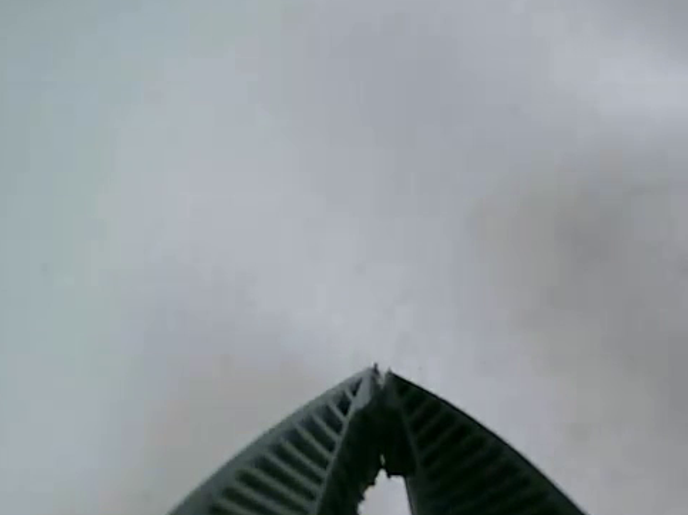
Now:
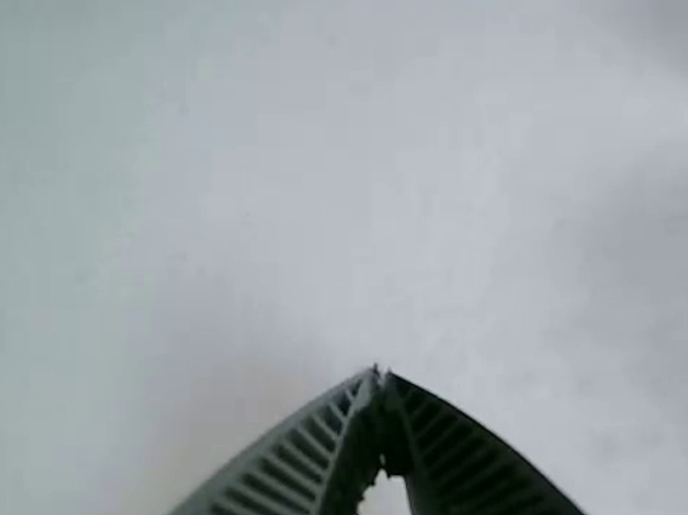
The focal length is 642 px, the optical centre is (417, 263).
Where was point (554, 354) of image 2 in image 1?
[533, 340]
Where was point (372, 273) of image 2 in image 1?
[352, 269]
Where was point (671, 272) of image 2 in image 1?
[645, 252]
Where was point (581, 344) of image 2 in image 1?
[560, 329]
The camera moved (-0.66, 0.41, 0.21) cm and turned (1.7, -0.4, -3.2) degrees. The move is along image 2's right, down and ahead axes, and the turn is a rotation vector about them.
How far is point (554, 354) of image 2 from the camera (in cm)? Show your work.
Same point in image 1: (533, 340)
Lens distortion: small
With the camera's turn undone = (533, 340) rotated by (-1.7, 0.4, 3.2) degrees = (533, 366)
Parallax in x = 533 - 554 = -21 px
Pixels from centre = 533 - 417 = 116 px
Depth = (focal length × move right - pixels from centre × move ahead) / parallax = (642 × (-0.66) - 116 × 0.21) / (-21) = (-423.72 - 24.36) / (-21) = -448.08 / (-21) = 21.3 cm
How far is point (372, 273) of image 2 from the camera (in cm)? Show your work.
Same point in image 1: (352, 269)
Lens distortion: small
With the camera's turn undone = (352, 269) rotated by (-1.7, 0.4, 3.2) degrees = (356, 285)
Parallax in x = 356 - 372 = -16 px
Pixels from centre = 356 - 417 = -61 px
Depth = (focal length × move right - pixels from centre × move ahead) / parallax = (642 × (-0.66) - (-61) × 0.21) / (-16) = (-423.72 - (-12.81)) / (-16) = -410.91 / (-16) = 25.7 cm
